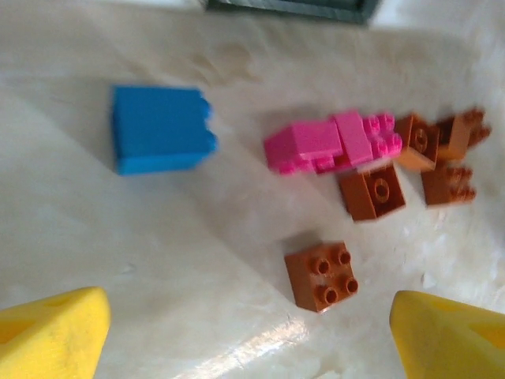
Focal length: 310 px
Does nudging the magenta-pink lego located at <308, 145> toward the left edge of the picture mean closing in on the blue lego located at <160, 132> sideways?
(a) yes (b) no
a
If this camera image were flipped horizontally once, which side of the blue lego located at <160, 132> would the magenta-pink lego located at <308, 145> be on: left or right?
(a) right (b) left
b
